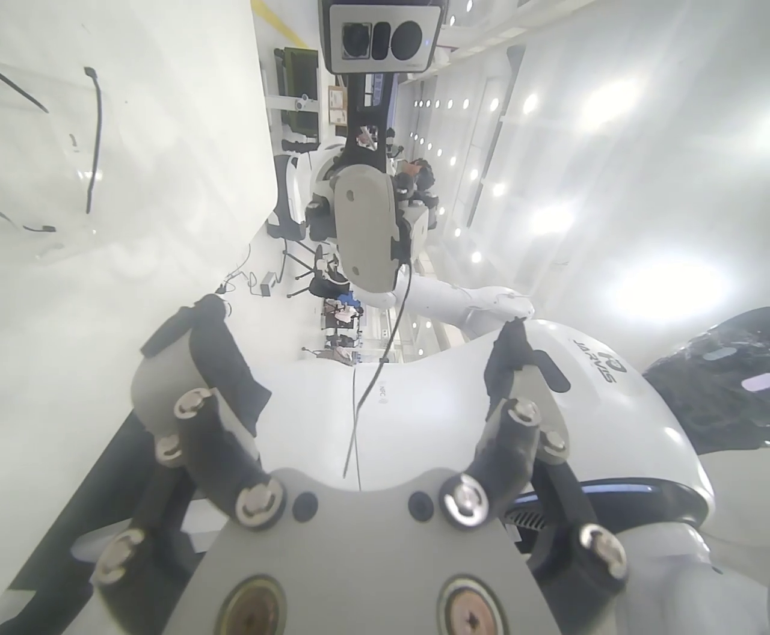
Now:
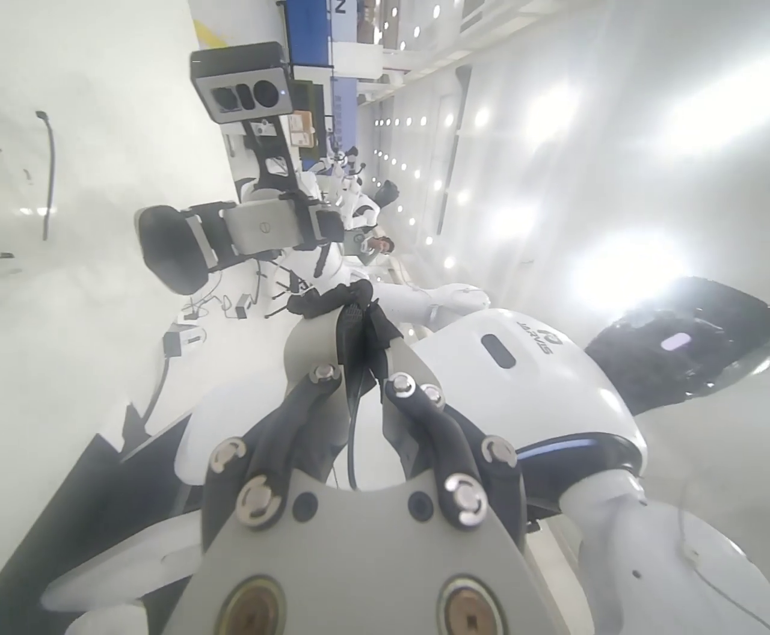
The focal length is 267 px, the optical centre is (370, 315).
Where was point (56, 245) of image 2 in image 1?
[97, 217]
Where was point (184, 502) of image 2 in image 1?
hidden
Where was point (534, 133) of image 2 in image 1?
[588, 124]
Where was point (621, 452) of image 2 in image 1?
[684, 503]
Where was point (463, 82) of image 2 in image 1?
[514, 63]
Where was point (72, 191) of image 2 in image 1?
[116, 159]
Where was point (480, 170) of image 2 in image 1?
[521, 162]
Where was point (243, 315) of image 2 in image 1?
[267, 293]
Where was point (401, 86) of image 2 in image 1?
[446, 65]
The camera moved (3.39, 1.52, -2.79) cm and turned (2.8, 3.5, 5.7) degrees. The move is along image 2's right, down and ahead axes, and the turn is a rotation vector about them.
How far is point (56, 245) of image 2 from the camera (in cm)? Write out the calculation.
Same point in image 1: (97, 217)
Lens distortion: small
Corrected for the turn = (97, 217) rotated by (-2.8, -3.5, -5.7) degrees = (57, 255)
Disparity in y = 255 - 245 = 10 px
Pixels from centre = 255 - 315 = -60 px
Depth = (focal length * move down - pixels from centre * move ahead) / disparity = (267 * 1.52 - (-60) * (-2.79)) / 10 = (405.84 - 167.4) / 10 = 238.44 / 10 = 23.8 cm
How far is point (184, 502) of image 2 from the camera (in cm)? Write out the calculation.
Same point in image 1: hidden, so can't triangulate
Depth: about 35.0 cm
